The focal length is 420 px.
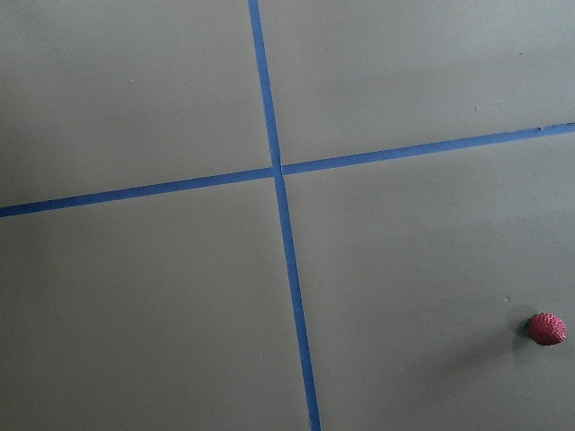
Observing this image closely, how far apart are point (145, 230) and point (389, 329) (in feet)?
0.856

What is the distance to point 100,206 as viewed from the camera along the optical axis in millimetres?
419

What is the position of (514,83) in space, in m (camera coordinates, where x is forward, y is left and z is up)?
(0.416, -0.226, 0.135)

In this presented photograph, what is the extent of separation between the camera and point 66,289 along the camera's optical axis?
0.417 m

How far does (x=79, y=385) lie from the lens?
0.413 m

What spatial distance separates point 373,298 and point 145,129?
28.3 centimetres

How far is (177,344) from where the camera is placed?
413mm

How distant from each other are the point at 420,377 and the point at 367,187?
0.635 ft

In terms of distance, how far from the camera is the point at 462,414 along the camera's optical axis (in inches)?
16.01

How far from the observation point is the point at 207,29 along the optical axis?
0.422 metres

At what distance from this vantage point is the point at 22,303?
417 mm

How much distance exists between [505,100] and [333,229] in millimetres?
214

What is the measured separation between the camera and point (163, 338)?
0.414 meters

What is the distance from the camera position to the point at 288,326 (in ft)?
1.352

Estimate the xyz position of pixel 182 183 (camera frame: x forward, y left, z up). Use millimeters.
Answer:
(418, 105, 34)

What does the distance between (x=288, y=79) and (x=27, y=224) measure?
0.301 m

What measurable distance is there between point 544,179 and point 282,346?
30.7 centimetres

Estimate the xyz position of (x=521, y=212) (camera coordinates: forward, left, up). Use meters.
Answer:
(0.412, -0.230, 0.006)
